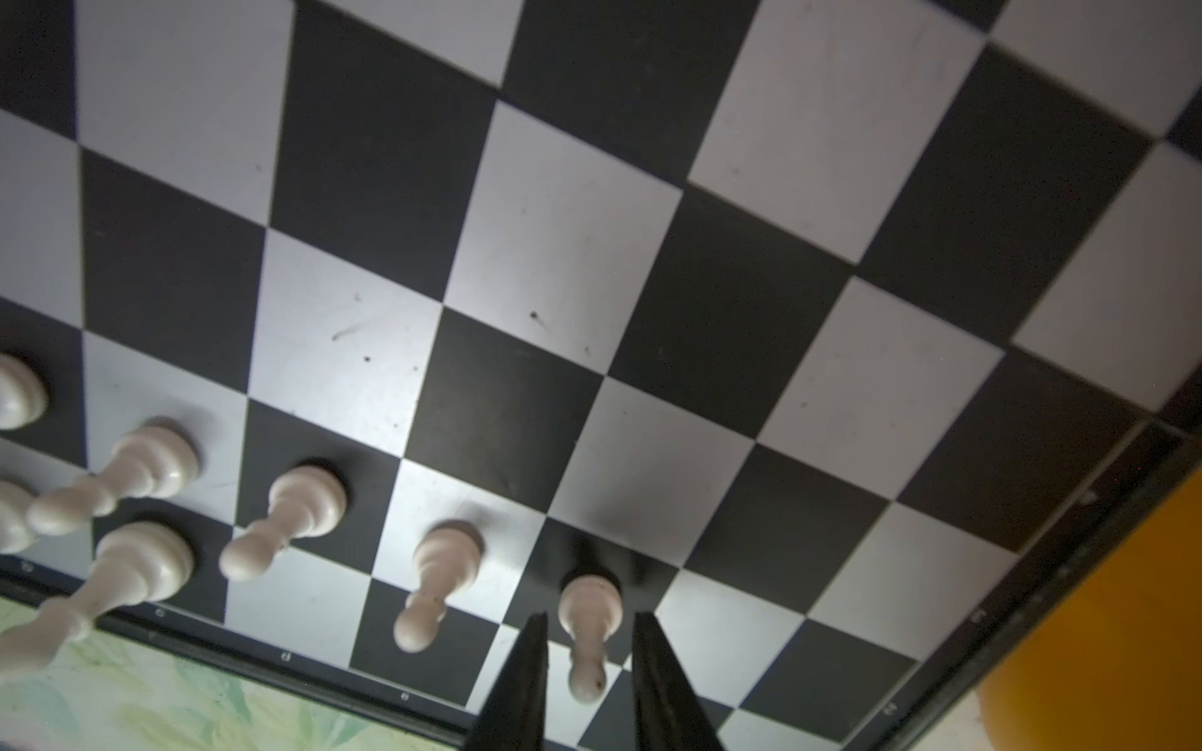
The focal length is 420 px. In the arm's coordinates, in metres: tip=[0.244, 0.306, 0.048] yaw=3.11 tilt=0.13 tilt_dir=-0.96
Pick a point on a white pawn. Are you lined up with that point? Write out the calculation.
White pawn: at (586, 643)
Where the gripper would land: (584, 637)
Error right in the picture ≈ 0.001 m
Error up in the picture ≈ 0.001 m
Picture right, in the arm's axes = (cos(yaw), sin(yaw)) = (cos(3.11), sin(3.11)) = (-1.000, 0.032)
Picture up, in the arm's axes = (-sin(yaw), cos(yaw)) = (-0.032, -1.000)
Move = error right * picture right + error up * picture up = 0.001 * (-1.000, 0.032) + 0.001 * (-0.032, -1.000) = (-0.001, -0.001) m
Target = tip + move = (0.244, 0.306) + (-0.001, -0.001) = (0.243, 0.305) m
Length of the move = sqrt((-0.001)^2 + (-0.001)^2) = 0.001 m
Lined up (within 0.02 m)? 0.001 < 0.02, so yes
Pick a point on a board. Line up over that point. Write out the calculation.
Board: at (571, 226)
Where the gripper would land: (584, 637)
Error right in the picture ≈ -0.004 m
Error up in the picture ≈ 0.080 m
Picture right, in the arm's axes = (cos(yaw), sin(yaw)) = (cos(3.11), sin(3.11)) = (-1.000, 0.032)
Picture up, in the arm's axes = (-sin(yaw), cos(yaw)) = (-0.032, -1.000)
Move = error right * picture right + error up * picture up = -0.004 * (-1.000, 0.032) + 0.080 * (-0.032, -1.000) = (0.001, -0.080) m
Target = tip + move = (0.244, 0.306) + (0.001, -0.080) = (0.245, 0.226) m
Length of the move = sqrt(0.001^2 + (-0.080)^2) = 0.080 m
Lined up before moving (within 0.02 m)? 0.080 >= 0.02, so no
